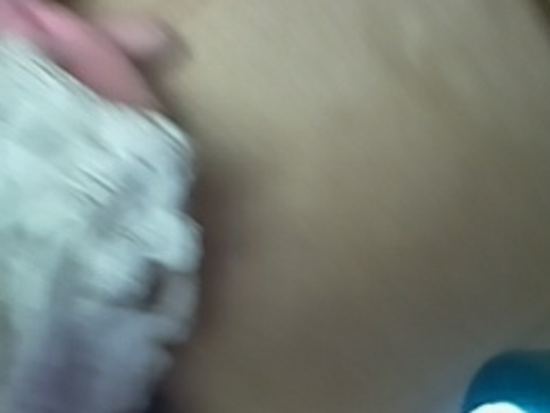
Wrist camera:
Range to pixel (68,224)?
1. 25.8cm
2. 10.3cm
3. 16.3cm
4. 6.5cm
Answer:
2.
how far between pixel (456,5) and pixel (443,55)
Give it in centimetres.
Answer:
1.0cm
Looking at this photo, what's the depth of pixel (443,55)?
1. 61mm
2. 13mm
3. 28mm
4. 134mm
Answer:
4.
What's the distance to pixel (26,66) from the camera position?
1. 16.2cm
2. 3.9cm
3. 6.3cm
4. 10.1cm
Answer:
4.
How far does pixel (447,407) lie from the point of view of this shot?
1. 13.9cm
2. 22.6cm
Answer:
1.
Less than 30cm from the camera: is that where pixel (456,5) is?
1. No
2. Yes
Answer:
2.
